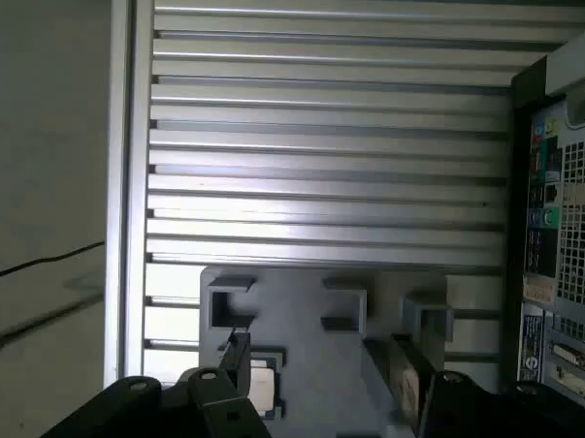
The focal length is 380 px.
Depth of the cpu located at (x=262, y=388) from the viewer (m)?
0.323 m

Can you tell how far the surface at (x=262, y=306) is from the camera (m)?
0.336 m

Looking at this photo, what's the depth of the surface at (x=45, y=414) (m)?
1.191 m

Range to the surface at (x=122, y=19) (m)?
0.340 m

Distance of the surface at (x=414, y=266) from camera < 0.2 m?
no

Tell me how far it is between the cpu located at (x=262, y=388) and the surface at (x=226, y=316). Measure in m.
0.068 m

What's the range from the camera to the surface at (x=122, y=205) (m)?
0.344 m

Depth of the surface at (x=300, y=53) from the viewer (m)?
0.340 m

